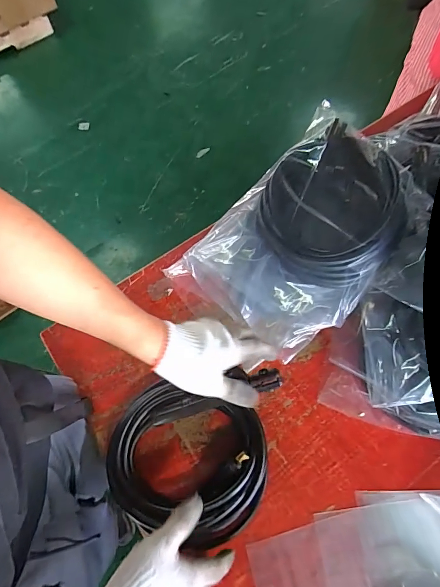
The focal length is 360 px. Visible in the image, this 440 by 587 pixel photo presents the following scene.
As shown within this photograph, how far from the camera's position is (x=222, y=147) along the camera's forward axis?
1.797m

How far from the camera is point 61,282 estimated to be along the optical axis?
376mm

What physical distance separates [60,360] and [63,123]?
5.464 ft

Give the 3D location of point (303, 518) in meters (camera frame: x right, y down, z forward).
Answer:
(0.117, 0.315, 0.507)

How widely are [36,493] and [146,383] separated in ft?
0.723

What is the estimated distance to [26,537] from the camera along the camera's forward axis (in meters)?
0.390

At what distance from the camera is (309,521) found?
506mm

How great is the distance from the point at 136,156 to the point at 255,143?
1.931 feet

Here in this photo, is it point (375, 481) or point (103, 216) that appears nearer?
point (375, 481)

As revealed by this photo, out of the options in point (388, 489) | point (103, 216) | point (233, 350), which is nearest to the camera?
point (233, 350)

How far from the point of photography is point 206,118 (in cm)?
188.0

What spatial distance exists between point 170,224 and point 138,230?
15.0cm

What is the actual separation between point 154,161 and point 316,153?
1.362m

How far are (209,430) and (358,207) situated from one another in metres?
0.411

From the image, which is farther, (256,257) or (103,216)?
(103,216)

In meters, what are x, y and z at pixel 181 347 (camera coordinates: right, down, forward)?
(-0.047, 0.065, 0.434)

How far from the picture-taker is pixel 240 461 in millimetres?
496

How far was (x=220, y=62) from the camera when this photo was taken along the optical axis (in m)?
2.056

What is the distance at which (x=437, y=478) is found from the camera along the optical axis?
1.691 feet

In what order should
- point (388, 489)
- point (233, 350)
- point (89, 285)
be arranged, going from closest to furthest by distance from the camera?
1. point (89, 285)
2. point (233, 350)
3. point (388, 489)

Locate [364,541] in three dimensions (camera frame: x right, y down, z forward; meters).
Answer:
(0.196, 0.338, 0.492)

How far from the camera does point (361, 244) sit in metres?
0.514

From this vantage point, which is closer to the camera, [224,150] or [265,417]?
[265,417]
